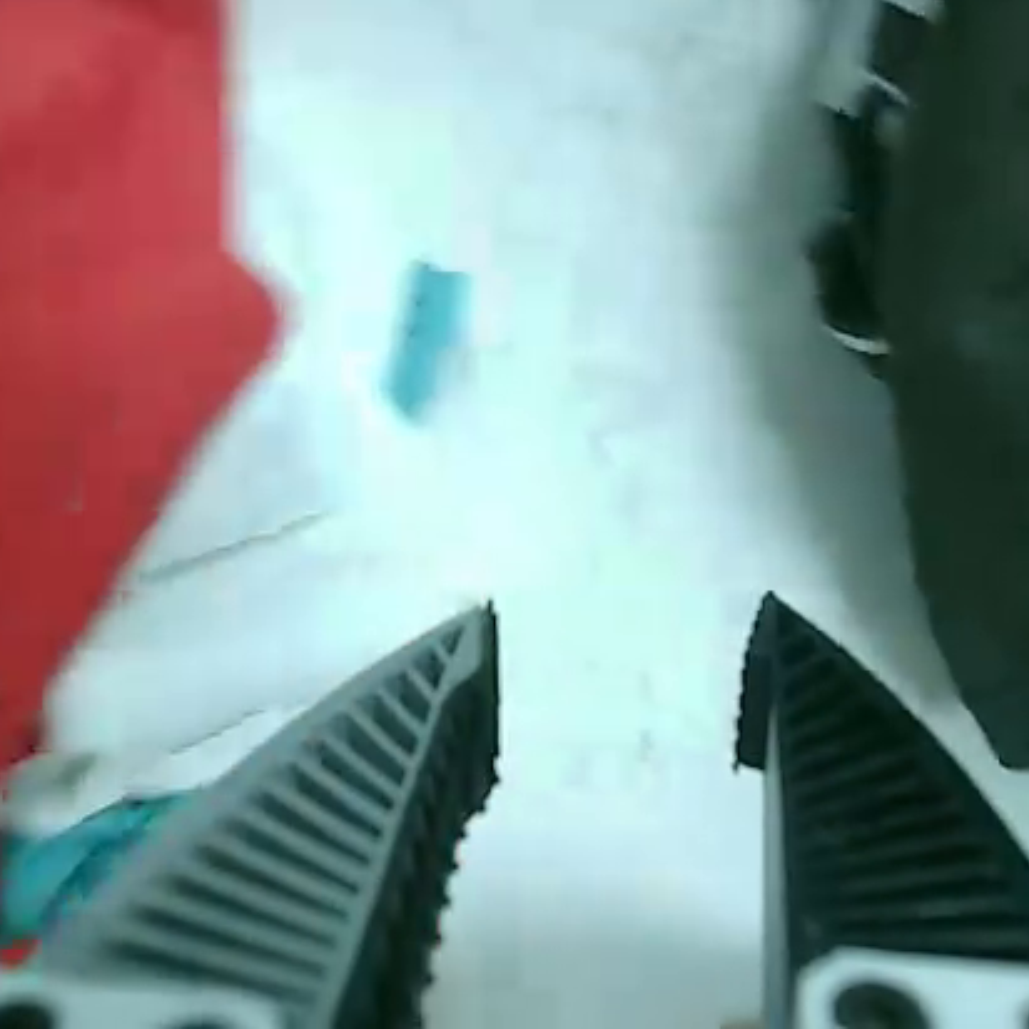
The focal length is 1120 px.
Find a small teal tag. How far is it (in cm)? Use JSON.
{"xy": [424, 332], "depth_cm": 24.4}
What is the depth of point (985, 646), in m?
0.211
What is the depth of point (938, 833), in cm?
9.1
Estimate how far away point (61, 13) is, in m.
0.216
